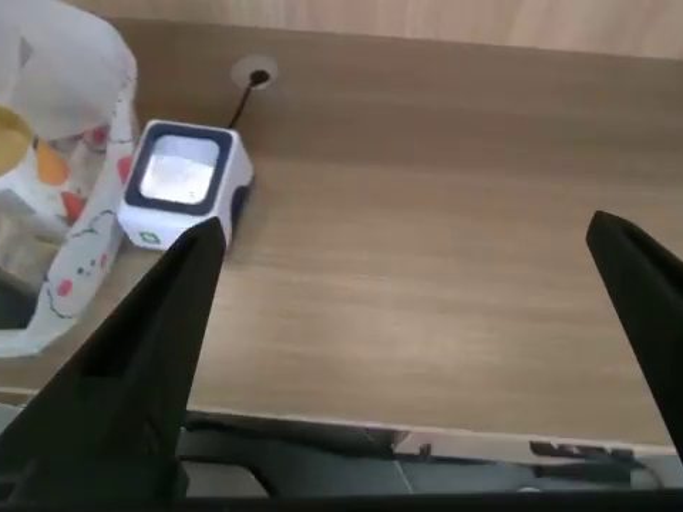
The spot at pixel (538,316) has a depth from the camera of 44 cm.
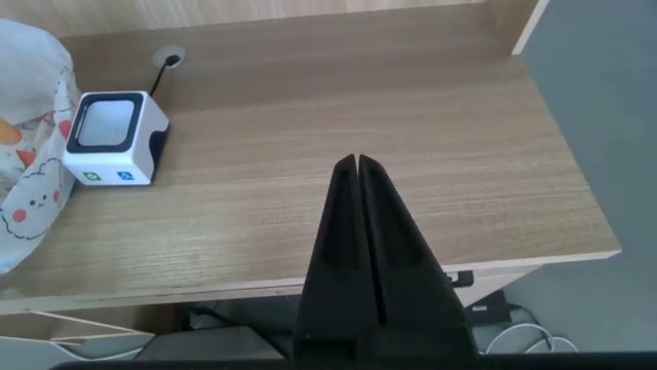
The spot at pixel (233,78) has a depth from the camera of 52 cm.
